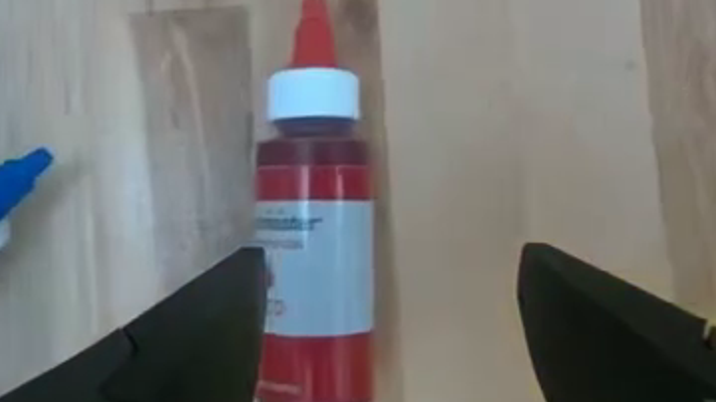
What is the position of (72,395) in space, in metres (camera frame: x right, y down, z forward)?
(-0.026, 0.018, 0.059)

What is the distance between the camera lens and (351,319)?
0.595 feet

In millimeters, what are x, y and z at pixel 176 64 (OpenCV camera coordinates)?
(-61, -46, 211)

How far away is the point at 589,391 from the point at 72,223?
17.6 cm

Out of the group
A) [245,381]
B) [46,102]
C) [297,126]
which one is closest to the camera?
[245,381]

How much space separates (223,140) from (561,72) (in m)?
0.115

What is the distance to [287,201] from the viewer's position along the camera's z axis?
0.181 m

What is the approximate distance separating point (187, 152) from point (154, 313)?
13.9 centimetres

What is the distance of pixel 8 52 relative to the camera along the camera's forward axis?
0.686ft

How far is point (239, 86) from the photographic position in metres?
0.212

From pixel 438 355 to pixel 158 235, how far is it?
99 millimetres

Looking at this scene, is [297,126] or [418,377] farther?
[418,377]

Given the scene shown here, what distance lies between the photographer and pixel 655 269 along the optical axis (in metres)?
0.215

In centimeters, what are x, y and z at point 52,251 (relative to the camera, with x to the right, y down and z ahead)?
(-10.0, 1.6, 20.9)

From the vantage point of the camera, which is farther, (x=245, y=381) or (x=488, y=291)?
(x=488, y=291)

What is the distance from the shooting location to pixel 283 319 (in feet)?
0.590

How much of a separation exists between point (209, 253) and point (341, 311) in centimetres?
5.5

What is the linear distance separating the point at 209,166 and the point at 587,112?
12.7 centimetres

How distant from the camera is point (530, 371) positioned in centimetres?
21.3

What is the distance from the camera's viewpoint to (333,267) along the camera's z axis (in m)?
0.180

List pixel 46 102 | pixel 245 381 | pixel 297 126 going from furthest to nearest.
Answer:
pixel 46 102 > pixel 297 126 > pixel 245 381

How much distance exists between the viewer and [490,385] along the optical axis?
0.213m

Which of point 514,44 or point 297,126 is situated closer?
point 297,126
